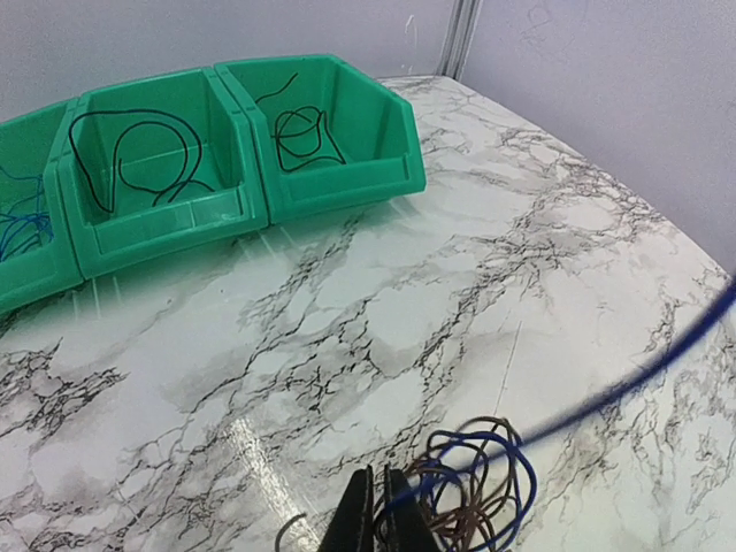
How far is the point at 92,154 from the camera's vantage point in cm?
22.2

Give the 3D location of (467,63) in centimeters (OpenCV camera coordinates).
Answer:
(16.5, -39.4, 60.8)

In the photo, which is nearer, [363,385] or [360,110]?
[363,385]

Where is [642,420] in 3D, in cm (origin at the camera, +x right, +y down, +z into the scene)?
(17.2, 8.8, 19.9)

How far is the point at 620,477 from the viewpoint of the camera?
0.566ft

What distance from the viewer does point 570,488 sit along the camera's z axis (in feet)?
0.55

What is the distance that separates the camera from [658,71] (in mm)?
362

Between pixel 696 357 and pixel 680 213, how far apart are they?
267mm

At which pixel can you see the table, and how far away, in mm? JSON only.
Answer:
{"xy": [344, 335], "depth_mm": 218}

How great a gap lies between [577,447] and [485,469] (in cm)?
6.0

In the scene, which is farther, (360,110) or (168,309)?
(360,110)

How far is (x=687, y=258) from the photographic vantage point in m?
0.34

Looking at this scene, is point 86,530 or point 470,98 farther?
point 470,98

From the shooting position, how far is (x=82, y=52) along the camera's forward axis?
0.28m

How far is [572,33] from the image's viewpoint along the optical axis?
0.43 metres

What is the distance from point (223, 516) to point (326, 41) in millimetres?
550

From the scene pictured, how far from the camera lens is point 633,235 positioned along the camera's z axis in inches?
13.52

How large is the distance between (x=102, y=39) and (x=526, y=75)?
1.934 ft
